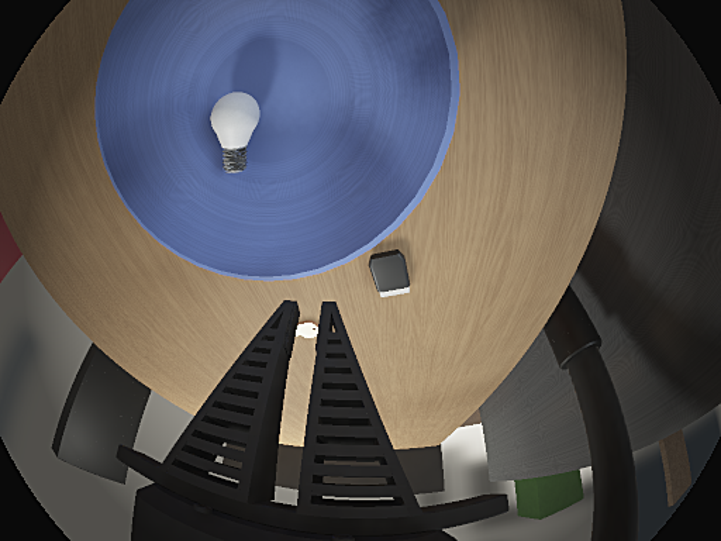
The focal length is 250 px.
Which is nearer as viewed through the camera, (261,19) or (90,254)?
(261,19)

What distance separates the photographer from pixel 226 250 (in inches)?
4.97

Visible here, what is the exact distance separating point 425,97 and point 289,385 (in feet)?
1.301

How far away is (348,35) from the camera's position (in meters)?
0.075

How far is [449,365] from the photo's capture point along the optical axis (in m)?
0.293

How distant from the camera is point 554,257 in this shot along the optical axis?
0.169 m

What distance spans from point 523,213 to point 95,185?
364mm

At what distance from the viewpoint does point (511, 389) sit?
68.1 centimetres

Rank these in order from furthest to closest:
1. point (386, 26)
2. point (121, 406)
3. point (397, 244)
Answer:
point (121, 406) > point (397, 244) > point (386, 26)

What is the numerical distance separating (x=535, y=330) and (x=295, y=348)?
0.293 meters

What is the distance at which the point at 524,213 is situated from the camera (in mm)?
145

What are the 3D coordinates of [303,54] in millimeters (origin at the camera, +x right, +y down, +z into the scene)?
(-28, -106, 86)

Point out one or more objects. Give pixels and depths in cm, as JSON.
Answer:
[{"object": "plug", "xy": [389, 272], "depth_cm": 17.5}, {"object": "key", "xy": [307, 328], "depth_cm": 23.4}, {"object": "bowl", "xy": [311, 141], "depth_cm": 11.8}, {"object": "bulb", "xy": [234, 127], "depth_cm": 9.0}]

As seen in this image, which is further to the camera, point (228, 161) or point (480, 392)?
point (480, 392)

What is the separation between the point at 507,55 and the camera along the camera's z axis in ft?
0.259

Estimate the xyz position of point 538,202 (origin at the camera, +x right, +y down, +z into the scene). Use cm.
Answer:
(12.5, -4.8, 13.8)

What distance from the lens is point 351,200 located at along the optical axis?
0.391 ft

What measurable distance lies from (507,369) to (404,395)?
0.565 ft
